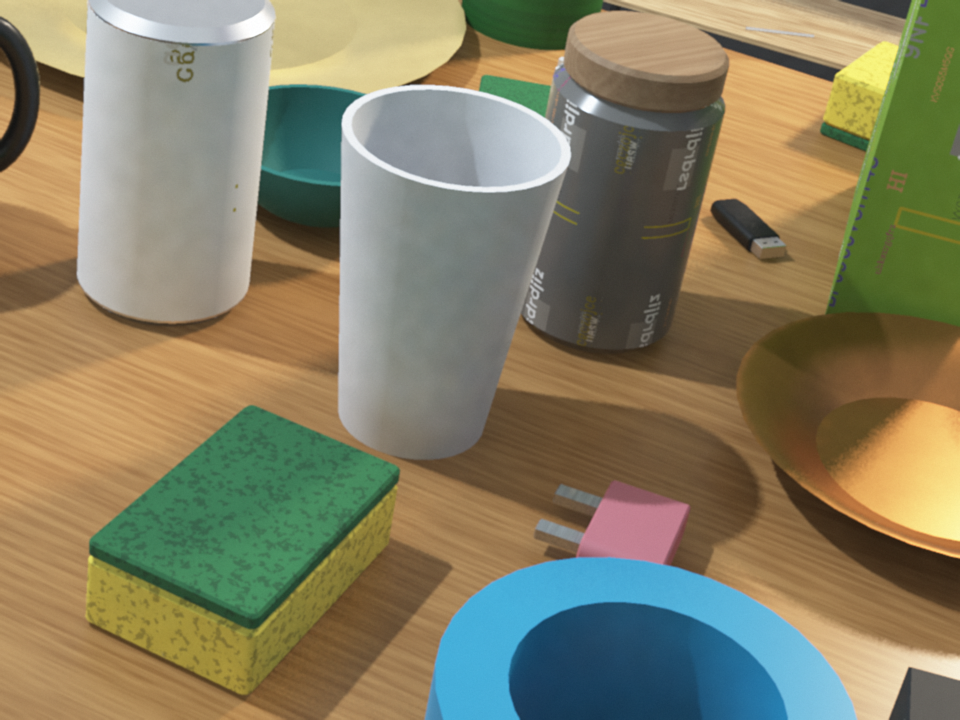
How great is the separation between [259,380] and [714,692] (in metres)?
0.225

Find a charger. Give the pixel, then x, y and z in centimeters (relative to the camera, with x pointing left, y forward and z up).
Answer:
[619,524], at (-4.6, 59.6, -5.4)

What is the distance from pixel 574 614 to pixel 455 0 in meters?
0.525

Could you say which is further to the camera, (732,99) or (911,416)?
(732,99)

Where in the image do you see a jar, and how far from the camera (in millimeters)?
(626, 178), 665 millimeters

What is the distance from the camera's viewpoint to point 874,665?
580 mm

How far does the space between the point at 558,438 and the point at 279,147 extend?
0.216 m

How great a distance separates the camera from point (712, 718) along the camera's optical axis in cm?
52.1

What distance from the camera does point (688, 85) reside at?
650mm

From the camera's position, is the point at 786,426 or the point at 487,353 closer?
the point at 487,353

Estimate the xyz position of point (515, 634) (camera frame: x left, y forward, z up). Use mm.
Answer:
(-10, 493, -75)

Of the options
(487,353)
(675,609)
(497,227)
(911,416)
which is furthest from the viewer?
(911,416)

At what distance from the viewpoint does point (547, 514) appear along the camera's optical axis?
0.621 meters

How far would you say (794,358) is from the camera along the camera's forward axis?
702mm

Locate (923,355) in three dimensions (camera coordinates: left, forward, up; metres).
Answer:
(-0.178, 0.724, 0.002)

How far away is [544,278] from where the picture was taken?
700 millimetres

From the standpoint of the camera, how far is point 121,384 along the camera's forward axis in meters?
0.646

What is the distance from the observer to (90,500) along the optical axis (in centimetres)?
58.9

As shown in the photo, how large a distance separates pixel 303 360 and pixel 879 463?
219mm
